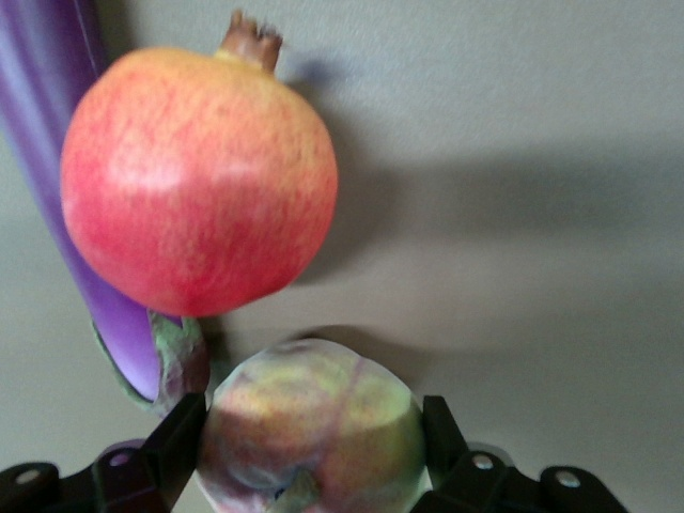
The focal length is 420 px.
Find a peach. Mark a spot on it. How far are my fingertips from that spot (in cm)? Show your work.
Where the fingertips would meet: at (317, 408), depth ≈ 16.4 cm
Peach: at (312, 425), depth ≈ 12.9 cm
Forward = object depth − fingertip depth = 12.9 − 16.4 = -3.5 cm
Right of the fingertips ≈ 0.1 cm
Down from the fingertips ≈ -0.7 cm
Total distance = √(forward² + right² + down²) = √((-3.5)² + 0.1² + (-0.7)²) = 3.6 cm
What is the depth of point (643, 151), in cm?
13.3
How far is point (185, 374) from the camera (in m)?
0.169
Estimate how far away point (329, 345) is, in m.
0.160
